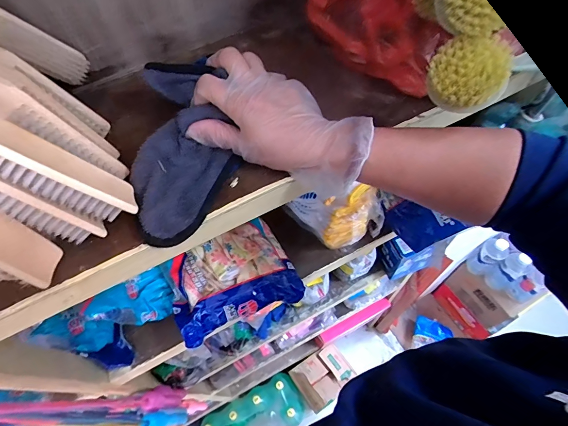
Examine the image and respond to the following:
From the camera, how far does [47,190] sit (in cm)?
23.9

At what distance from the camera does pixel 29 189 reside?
0.755 ft

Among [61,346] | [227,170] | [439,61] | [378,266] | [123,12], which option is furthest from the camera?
[378,266]

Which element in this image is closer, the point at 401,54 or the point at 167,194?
the point at 167,194

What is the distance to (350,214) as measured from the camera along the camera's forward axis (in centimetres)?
50.4

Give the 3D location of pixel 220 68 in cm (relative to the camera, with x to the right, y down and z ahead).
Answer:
(-5.8, -13.2, 30.4)

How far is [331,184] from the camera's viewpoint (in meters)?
0.293

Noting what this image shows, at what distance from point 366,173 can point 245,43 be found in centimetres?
25.9

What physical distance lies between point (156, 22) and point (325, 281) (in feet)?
1.841

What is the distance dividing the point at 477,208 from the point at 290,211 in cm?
36.4

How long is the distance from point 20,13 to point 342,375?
1453 mm

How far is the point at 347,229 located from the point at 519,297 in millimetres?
1254

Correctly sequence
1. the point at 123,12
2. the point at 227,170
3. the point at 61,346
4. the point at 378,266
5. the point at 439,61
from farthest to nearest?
the point at 378,266 > the point at 61,346 > the point at 123,12 > the point at 227,170 > the point at 439,61

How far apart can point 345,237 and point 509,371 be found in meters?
0.328

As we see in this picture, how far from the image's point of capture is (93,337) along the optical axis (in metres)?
0.506

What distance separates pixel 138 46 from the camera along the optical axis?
0.393m

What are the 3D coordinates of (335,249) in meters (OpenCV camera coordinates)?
(0.089, 0.063, 0.579)

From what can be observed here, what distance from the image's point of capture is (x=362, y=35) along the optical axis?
0.352m

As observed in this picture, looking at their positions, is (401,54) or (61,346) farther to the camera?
(61,346)

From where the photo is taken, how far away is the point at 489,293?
4.753 feet

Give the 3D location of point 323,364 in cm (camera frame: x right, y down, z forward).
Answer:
(16.6, 63.7, 140.3)

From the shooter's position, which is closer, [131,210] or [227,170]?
[131,210]

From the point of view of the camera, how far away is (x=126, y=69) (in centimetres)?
40.6
